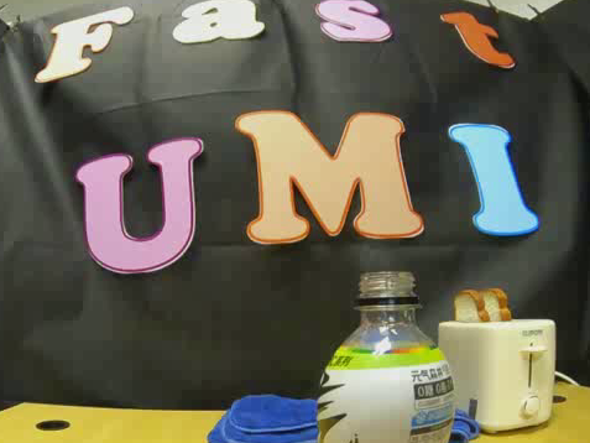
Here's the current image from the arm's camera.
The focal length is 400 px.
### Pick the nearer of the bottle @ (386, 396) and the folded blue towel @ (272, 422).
The bottle

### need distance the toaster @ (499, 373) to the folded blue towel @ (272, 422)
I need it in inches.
11.9 inches

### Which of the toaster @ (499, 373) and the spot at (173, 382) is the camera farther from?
The spot at (173, 382)

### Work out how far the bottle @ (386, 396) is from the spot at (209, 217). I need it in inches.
25.4 inches

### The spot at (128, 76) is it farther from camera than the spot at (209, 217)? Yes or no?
Yes

